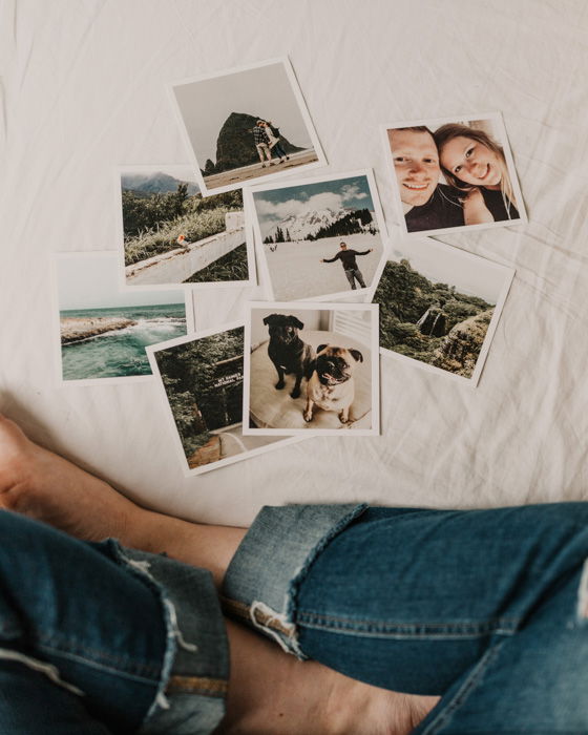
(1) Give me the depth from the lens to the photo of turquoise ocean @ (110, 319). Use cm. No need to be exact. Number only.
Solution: 93
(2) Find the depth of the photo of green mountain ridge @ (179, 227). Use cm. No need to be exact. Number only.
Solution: 95
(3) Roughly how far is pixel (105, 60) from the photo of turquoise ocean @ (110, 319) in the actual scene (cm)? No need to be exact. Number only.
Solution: 26
